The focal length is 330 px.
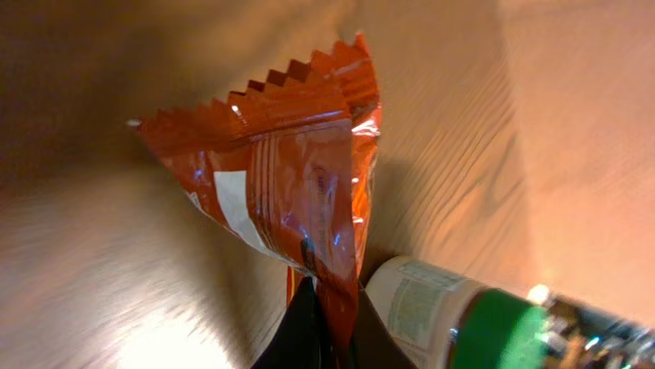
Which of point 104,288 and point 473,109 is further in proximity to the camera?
point 473,109

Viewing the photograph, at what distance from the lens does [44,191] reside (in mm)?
99

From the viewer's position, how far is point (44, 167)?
0.323 feet

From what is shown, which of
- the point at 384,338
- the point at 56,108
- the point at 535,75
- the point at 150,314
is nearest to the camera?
the point at 384,338

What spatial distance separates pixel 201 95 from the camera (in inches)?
4.94

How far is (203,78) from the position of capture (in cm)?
12.5

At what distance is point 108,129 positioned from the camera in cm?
10.7

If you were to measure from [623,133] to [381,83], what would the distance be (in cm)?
24.9

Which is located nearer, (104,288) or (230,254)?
(104,288)

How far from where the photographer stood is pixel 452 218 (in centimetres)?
27.3

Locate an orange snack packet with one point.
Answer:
(297, 175)

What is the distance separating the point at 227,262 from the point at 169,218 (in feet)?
0.107

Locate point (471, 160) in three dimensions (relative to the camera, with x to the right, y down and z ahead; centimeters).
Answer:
(12.3, -1.9, 27.8)

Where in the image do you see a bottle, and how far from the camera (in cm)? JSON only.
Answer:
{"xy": [462, 314], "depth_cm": 17.0}

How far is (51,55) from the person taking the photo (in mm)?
95

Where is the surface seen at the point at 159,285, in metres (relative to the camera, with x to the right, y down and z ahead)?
(-0.063, 0.039, 0.125)

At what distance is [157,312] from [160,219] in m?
0.036

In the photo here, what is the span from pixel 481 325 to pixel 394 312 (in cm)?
4.5

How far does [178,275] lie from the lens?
13.0cm
